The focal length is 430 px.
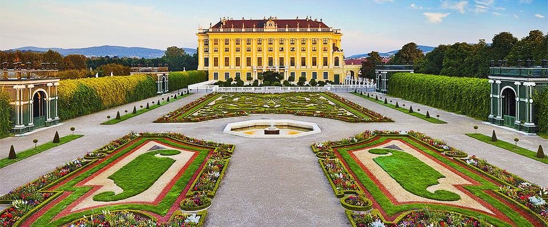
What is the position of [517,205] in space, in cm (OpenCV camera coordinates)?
(658, 248, 1156)

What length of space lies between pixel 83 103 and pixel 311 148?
21.5 meters

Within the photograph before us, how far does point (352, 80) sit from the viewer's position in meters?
73.3

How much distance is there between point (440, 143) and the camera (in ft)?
64.2

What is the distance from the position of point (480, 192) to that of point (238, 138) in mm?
12526

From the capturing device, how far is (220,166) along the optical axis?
1572 centimetres

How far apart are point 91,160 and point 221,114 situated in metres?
16.3

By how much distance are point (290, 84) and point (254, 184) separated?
53.2 m

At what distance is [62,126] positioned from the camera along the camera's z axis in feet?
89.4

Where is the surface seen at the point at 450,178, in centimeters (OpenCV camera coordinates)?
(601, 222, 1460)

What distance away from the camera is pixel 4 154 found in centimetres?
1848

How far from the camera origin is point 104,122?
2903 cm

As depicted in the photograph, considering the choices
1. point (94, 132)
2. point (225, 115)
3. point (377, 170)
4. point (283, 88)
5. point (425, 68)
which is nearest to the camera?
point (377, 170)

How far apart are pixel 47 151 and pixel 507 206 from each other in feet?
59.7

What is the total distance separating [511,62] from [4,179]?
50.3 metres

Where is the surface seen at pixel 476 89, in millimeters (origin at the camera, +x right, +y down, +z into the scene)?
(14223, -1690, 30141)

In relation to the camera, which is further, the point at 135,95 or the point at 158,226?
the point at 135,95

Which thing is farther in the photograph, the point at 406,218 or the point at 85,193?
the point at 85,193

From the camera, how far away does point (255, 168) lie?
15.9 metres

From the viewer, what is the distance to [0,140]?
2233cm

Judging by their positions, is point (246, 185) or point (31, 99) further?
point (31, 99)

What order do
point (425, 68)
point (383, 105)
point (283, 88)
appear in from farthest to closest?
1. point (425, 68)
2. point (283, 88)
3. point (383, 105)

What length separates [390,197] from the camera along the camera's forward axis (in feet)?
41.1
